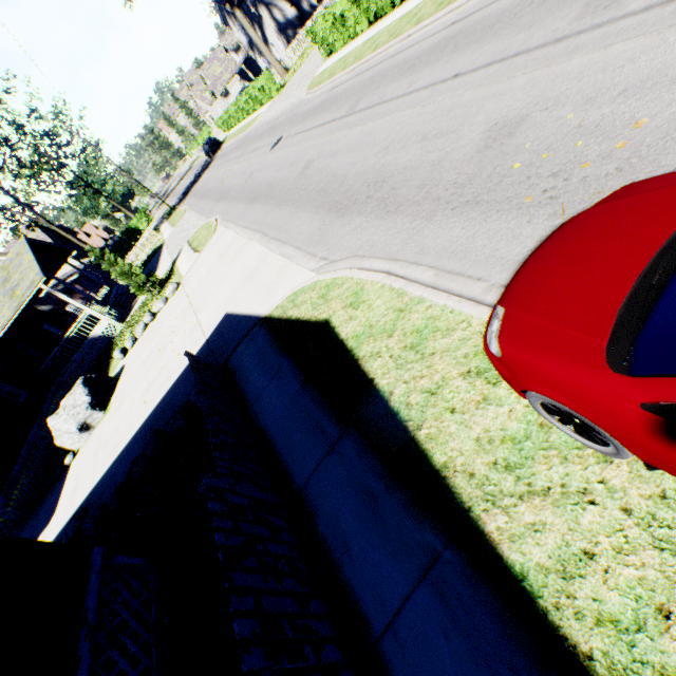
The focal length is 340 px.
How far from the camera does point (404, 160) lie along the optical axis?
7285 millimetres

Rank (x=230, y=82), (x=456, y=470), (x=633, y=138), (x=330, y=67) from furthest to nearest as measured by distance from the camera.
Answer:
(x=230, y=82) → (x=330, y=67) → (x=633, y=138) → (x=456, y=470)

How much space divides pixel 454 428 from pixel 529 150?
4.21m

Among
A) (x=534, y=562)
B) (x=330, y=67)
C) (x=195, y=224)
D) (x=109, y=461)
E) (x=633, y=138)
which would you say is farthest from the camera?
(x=195, y=224)

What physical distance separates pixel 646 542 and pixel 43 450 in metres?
23.4

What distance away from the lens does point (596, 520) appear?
236cm

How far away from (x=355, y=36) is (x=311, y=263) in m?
18.0

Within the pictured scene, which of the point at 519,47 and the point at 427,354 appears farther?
the point at 519,47

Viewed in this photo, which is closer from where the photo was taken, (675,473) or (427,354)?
(675,473)

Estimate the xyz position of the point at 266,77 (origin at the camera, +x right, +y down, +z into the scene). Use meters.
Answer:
(-5.91, -21.59, 28.03)

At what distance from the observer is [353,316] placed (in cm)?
546

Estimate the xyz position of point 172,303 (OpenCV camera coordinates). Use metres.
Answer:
(-7.37, -1.53, 15.07)

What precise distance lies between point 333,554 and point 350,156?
9.57 m

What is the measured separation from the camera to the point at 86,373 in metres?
20.8

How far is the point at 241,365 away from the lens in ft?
23.7

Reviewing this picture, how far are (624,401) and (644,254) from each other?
38.1 inches

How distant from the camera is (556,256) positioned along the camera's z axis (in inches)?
102

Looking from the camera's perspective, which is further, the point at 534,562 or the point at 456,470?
the point at 456,470

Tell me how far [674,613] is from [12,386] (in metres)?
24.7

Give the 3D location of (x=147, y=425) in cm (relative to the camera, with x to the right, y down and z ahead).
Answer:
(-530, 242, 940)

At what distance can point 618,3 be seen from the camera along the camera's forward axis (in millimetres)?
5230

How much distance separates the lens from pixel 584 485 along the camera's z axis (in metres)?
2.49

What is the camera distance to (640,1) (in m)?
4.92
